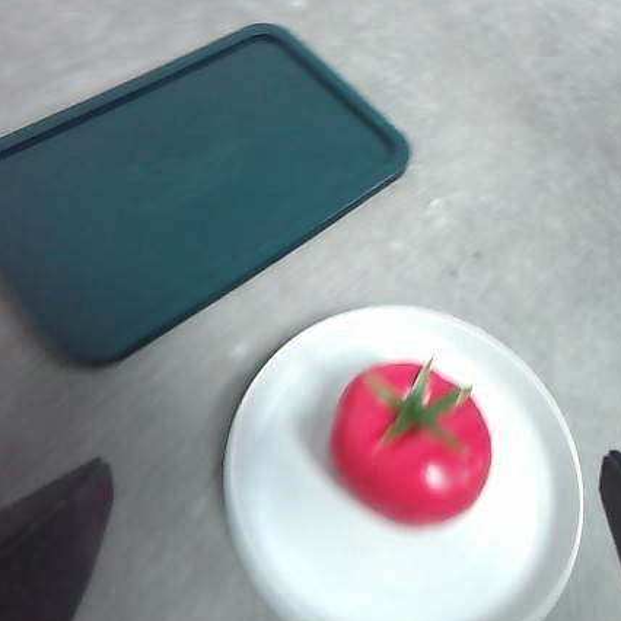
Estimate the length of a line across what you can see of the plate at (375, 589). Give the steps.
Actual size ≈ 18.9 cm
Opposite edges: (225, 484), (580, 484)
Size in pixels = 580 - 225 = 355 px
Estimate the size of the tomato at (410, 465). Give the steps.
Actual size ≈ 7.5 cm
Opposite edges: (407, 362), (412, 524)
Size in pixels = sqrt((412 - 407)^2 + (524 - 362)^2) = 162 px
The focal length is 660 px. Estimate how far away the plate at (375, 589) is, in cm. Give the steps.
Depth = focal length * actual size / size in pixels = 660 * 18.9 / 355 = 35.1 cm
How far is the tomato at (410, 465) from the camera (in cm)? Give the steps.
Depth = focal length * actual size / size in pixels = 660 * 7.5 / 162 = 30.6 cm
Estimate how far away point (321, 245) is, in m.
0.422
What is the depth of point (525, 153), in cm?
49.5
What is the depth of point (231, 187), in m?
0.426
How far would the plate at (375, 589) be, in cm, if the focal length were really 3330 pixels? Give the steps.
Depth = focal length * actual size / size in pixels = 3330 * 18.9 / 355 = 177.3 cm
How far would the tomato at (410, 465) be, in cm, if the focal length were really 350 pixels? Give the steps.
Depth = focal length * actual size / size in pixels = 350 * 7.5 / 162 = 16.2 cm
